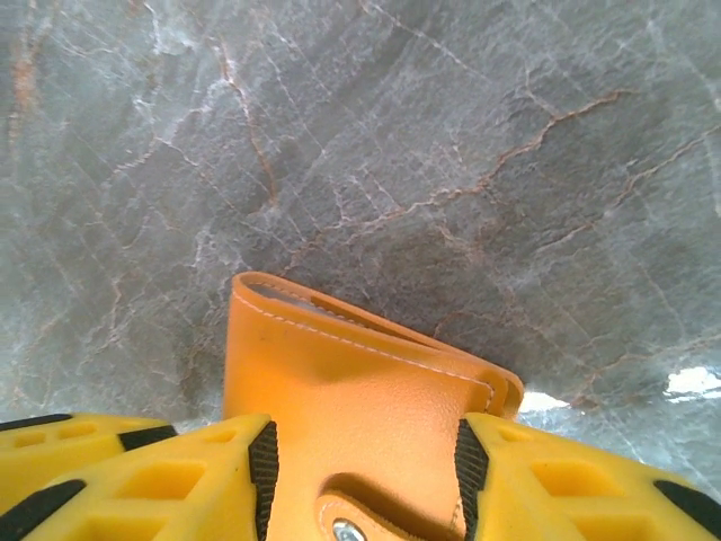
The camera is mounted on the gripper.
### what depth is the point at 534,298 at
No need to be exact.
10 cm.

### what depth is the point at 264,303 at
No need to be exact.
11 cm.

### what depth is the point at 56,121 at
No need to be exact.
14 cm.

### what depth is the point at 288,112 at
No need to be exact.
11 cm.

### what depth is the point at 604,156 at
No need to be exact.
8 cm.

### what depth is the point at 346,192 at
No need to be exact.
11 cm.

